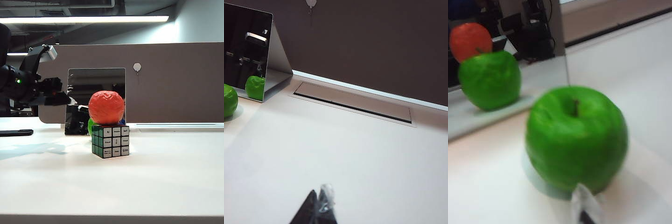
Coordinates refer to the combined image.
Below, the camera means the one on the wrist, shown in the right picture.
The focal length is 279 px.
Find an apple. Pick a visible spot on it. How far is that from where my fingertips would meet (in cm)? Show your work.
Where the fingertips would meet: pixel (506, 219), depth ≈ 9.5 cm
Apple: pixel (576, 137), depth ≈ 18.6 cm
Forward = object depth - fingertip depth = 18.6 - 9.5 = 9.1 cm
Right of the fingertips ≈ 3.8 cm
Down from the fingertips ≈ -1.7 cm
Total distance = √(forward² + right² + down²) = √(9.1² + 3.8² + (-1.7)²) = 10.0 cm
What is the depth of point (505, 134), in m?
0.282
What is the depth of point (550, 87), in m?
0.314
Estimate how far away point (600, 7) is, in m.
0.517
